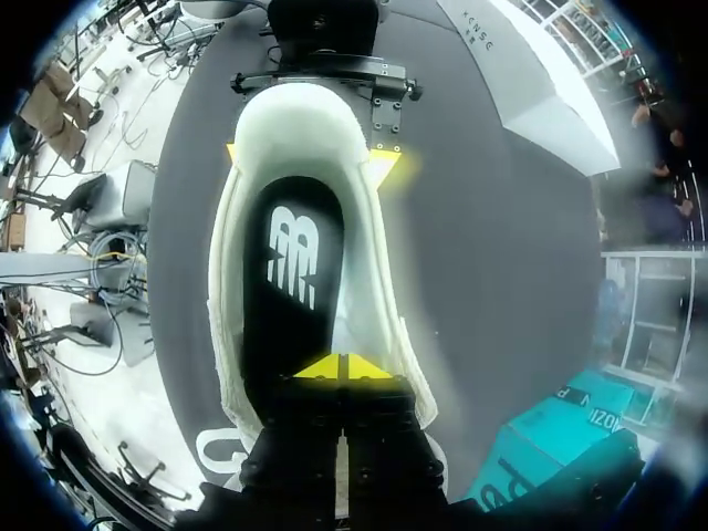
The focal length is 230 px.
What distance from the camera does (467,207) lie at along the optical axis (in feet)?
0.639

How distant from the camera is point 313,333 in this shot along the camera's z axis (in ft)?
0.451

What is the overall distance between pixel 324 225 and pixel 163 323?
16.9 centimetres

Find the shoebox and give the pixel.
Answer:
[542,90]

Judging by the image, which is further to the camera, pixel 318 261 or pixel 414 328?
pixel 414 328

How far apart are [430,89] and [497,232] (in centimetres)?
17.3

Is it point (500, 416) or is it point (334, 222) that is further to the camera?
point (500, 416)

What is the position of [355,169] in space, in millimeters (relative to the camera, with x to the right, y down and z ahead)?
(3, -38, 86)

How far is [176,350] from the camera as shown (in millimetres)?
157

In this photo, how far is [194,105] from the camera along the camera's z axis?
15.5 centimetres

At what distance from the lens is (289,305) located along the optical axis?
0.134 meters

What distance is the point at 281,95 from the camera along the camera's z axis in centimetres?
6.1

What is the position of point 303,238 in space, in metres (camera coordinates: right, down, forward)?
(-0.025, -0.017, 0.132)

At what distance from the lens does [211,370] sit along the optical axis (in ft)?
0.533

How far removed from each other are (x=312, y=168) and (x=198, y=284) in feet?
0.427

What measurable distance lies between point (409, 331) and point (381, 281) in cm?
10.5

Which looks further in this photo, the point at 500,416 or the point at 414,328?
the point at 500,416

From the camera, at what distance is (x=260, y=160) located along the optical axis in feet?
0.294
